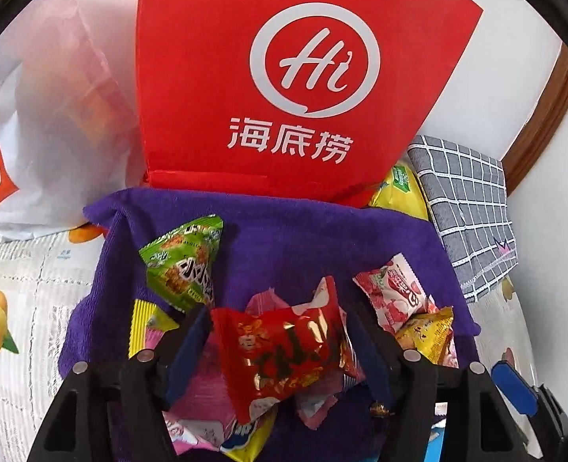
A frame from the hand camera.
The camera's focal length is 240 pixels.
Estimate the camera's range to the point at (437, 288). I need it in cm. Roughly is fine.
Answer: about 22 centimeters
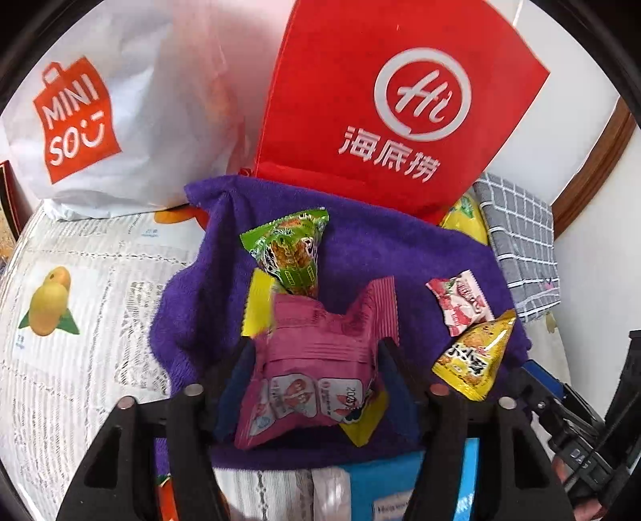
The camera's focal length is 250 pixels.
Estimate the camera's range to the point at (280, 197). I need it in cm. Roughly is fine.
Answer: about 20 centimeters
